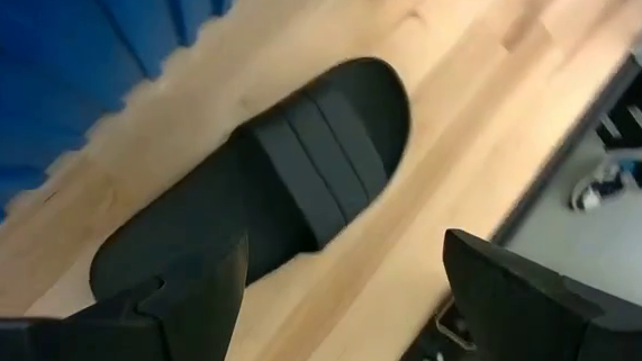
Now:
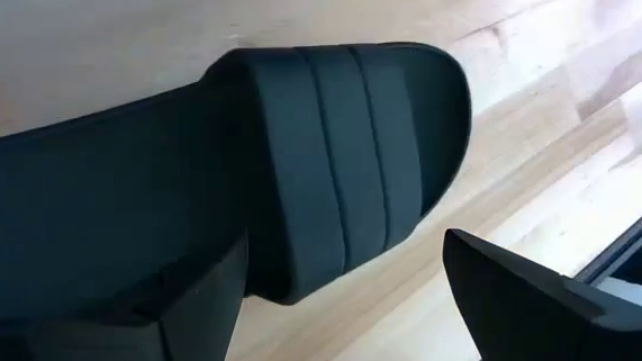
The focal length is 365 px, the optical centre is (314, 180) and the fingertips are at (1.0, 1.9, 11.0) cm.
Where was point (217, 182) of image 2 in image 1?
[258, 198]
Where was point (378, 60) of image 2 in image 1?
[325, 93]
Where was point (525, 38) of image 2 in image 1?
[441, 10]
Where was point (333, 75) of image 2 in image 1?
[301, 117]
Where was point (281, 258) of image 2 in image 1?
[306, 228]
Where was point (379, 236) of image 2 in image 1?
[362, 198]
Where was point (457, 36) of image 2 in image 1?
[384, 33]
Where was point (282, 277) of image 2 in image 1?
[311, 238]
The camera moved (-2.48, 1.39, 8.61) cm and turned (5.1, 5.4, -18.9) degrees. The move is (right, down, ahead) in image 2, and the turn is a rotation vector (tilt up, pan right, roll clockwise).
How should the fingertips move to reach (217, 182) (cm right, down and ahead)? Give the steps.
Match in image 1: (258, 198)
Lens distortion: small
Corrected for the turn = (258, 198) rotated by (-5.1, -5.4, 18.9) degrees = (214, 205)
Parallax in y = 205 − 182 = 23 px
Pixels from centre = 205 − 180 = 25 px
Depth = (focal length × move down − pixels from centre × move ahead) / parallax = (365 × 1.39 − 25 × 8.61) / 23 = (507.35 − 215.25) / 23 = 292.1 / 23 = 12.7 cm
Right of the camera = (x − centre x) × depth / focal length = (217 − 314) × 12.7 / 365 = -3.4 cm
Down from the camera = (y − centre y) × depth / focal length = (182 − 180) × 12.7 / 365 = 0.1 cm
From the fingertips = (right, down, depth) − fingertips = (-3.4, 0.1, 12.7) − (1.0, 1.9, 11.0) = (-4.4, -1.8, 1.7) cm
If I closed now, would that point be between the fingertips? no
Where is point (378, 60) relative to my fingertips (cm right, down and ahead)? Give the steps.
Match in image 1: (325, 93)
Lens distortion: small
Corrected for the turn = (325, 93) rotated by (-5.1, -5.4, 18.9) degrees = (313, 129)
Parallax in y = 129 − 60 = 69 px
Pixels from centre = 129 − 180 = -51 px
Depth = (focal length × move down − pixels from centre × move ahead) / parallax = (365 × 1.39 − (-51) × 8.61) / 69 = (507.35 − (-439.11)) / 69 = 946.46 / 69 = 13.7 cm
Right of the camera = (x − centre x) × depth / focal length = (378 − 314) × 13.7 / 365 = 2.4 cm
Down from the camera = (y − centre y) × depth / focal length = (60 − 180) × 13.7 / 365 = -4.5 cm
From the fingertips = (right, down, depth) − fingertips = (2.4, -4.5, 13.7) − (1.0, 1.9, 11.0) = (1.4, -6.4, 2.7) cm
If I closed now, would that point be between the fingertips? no
